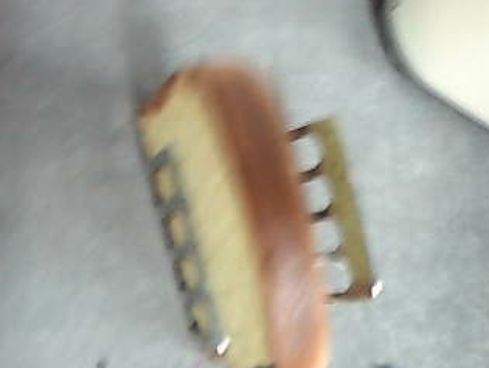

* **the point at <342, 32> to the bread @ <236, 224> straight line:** 0.196 metres
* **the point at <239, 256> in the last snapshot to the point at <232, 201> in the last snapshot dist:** 0.019 metres
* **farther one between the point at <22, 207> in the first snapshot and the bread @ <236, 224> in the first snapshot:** The point at <22, 207> in the first snapshot
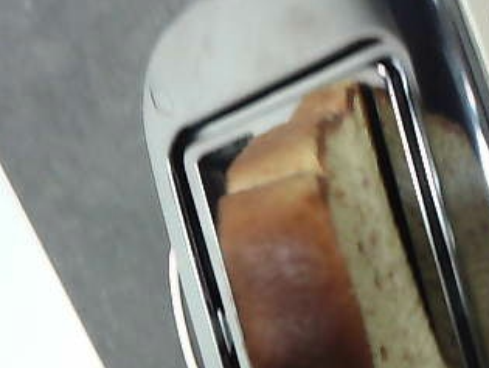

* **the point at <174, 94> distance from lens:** 0.279 metres
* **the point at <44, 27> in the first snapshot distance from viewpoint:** 0.313 metres
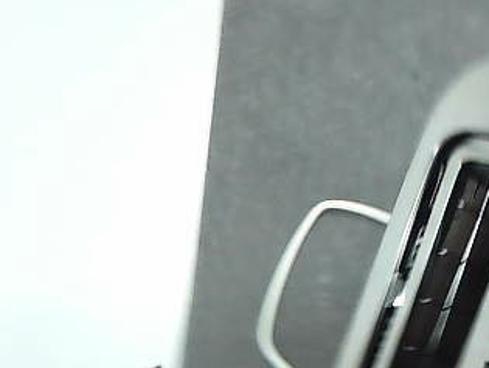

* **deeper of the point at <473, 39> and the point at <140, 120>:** The point at <140, 120>
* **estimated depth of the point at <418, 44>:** 0.609 metres
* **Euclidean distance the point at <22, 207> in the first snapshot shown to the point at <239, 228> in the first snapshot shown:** 0.122 metres
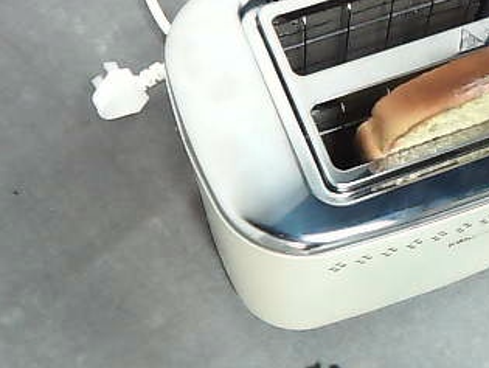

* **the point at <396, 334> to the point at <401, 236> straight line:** 0.169 metres
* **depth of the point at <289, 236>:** 0.307 metres
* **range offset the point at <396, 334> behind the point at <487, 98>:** 0.177 metres
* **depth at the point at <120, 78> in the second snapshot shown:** 0.621 metres
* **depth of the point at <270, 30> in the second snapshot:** 0.237 metres
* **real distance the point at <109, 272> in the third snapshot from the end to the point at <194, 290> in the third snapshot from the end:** 0.410 metres
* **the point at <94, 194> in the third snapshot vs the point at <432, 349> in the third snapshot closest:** The point at <432, 349> in the third snapshot
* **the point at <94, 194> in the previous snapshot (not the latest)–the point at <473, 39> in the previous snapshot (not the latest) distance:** 0.402 metres
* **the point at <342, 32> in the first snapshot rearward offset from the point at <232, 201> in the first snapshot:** 0.165 metres
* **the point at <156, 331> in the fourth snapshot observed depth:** 0.478 metres
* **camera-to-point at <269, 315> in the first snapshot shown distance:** 0.211 metres
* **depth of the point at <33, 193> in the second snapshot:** 0.767 metres
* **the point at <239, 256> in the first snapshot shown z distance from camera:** 0.220 metres
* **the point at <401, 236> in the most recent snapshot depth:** 0.320 metres
